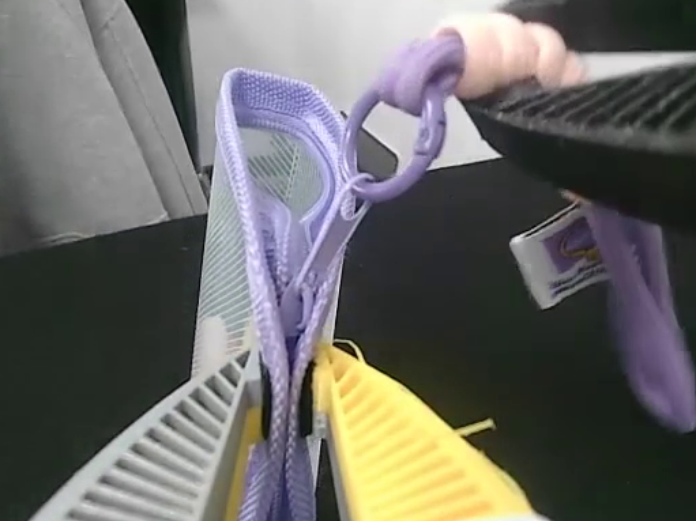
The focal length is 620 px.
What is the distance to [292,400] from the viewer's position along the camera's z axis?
12.8cm

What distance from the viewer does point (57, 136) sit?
1.644ft

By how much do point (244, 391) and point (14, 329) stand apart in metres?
0.339

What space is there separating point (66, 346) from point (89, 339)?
14 mm

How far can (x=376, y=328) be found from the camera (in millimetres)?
415

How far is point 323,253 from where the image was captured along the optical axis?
5.65 inches

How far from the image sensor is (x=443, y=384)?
0.380 meters

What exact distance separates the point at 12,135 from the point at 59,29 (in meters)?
0.090

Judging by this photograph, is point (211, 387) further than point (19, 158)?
No

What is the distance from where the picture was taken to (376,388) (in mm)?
112

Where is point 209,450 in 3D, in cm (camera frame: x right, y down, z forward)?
(-2.2, 3.0, 9.8)

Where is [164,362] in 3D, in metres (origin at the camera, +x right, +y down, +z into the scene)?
(-0.112, 0.062, 0.379)

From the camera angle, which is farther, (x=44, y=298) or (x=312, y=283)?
(x=44, y=298)

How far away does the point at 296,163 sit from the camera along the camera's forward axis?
0.545 feet

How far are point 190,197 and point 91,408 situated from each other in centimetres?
29.2

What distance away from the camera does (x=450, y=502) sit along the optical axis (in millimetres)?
86

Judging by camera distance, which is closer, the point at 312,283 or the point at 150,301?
the point at 312,283
